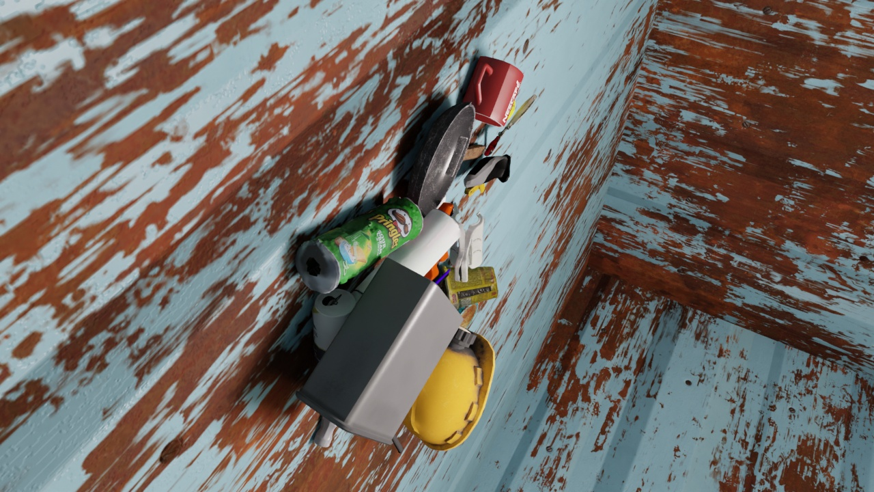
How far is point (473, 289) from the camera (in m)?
1.272
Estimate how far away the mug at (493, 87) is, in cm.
108.3
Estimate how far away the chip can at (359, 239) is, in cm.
87.3
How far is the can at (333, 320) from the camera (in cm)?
90.6
